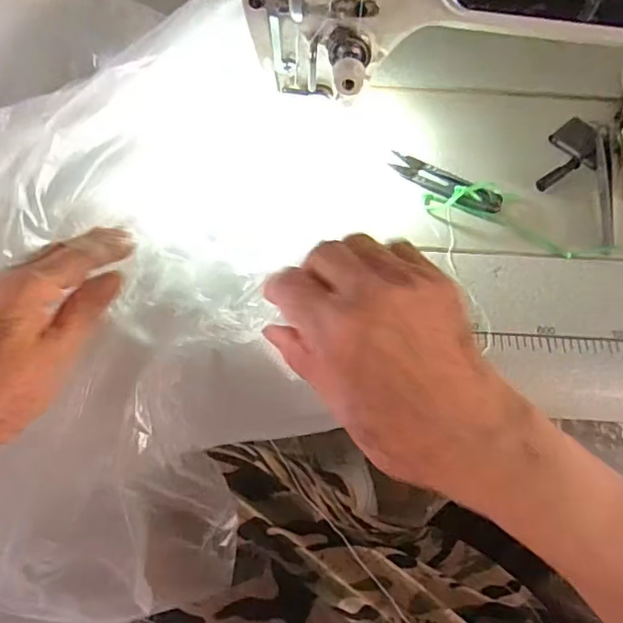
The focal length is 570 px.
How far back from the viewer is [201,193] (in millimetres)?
418

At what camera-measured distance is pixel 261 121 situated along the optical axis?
17.49 inches

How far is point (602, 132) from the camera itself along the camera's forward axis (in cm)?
45.0

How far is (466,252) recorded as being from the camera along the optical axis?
39.8 centimetres

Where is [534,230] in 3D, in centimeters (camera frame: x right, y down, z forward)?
(16.1, -5.8, 40.7)

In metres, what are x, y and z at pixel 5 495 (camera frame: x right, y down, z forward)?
(-0.181, 0.109, 0.341)

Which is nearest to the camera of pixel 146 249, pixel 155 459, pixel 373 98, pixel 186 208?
pixel 155 459

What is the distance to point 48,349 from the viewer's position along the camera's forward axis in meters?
0.278

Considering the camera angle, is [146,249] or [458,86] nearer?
[146,249]

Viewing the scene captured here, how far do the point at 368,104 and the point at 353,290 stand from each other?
280 mm

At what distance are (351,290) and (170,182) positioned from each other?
0.744ft

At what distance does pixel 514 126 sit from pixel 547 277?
0.148 meters

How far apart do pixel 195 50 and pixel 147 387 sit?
0.248 metres

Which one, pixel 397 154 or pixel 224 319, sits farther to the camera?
pixel 397 154

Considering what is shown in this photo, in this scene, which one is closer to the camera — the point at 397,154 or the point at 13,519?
the point at 13,519

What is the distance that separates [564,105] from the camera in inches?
18.70

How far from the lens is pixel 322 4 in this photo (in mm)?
311

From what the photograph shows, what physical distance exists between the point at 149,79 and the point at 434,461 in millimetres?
326

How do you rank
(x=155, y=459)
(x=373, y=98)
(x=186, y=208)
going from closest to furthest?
(x=155, y=459) → (x=186, y=208) → (x=373, y=98)

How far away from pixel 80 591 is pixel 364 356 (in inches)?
11.09

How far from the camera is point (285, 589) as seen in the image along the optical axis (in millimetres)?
437

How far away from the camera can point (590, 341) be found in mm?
361

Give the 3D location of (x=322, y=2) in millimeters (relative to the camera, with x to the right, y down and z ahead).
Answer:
(6, -165, 310)
